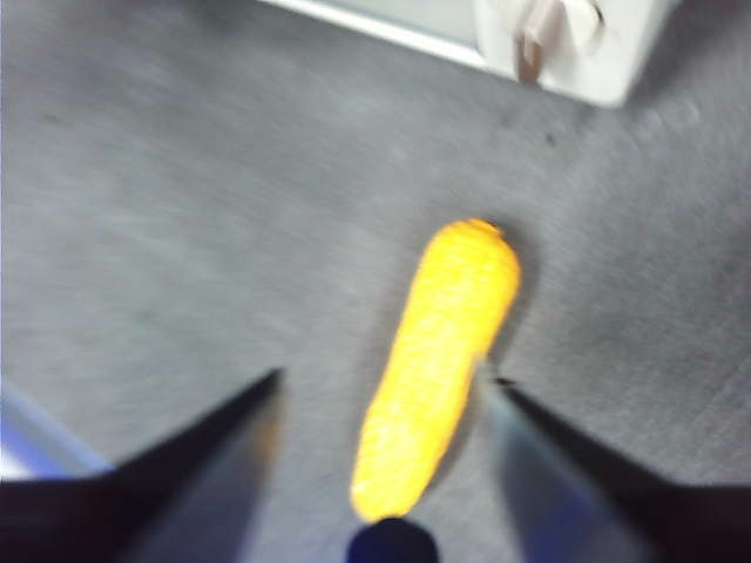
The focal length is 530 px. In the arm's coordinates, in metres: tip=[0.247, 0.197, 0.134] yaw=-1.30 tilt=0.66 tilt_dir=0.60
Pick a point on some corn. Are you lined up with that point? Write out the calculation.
Corn: at (437, 365)
Going straight down, the gripper lands at: (433, 394)
Error right in the picture ≈ 0.001 m
Error up in the picture ≈ 0.012 m
Picture right, in the arm's axes = (cos(yaw), sin(yaw)) = (cos(-1.30), sin(-1.30)) = (0.267, -0.964)
Picture up, in the arm's axes = (-sin(yaw), cos(yaw)) = (0.964, 0.267)
Move = error right × picture right + error up × picture up = 0.001 × (0.267, -0.964) + 0.012 × (0.964, 0.267) = (0.012, 0.002) m
New position = tip + move = (0.247, 0.197) + (0.012, 0.002) = (0.259, 0.199) m
Length of the move = √(0.012² + 0.002²) = 0.012 m
Lined up (within 0.02 m)? 0.012 < 0.02, so yes
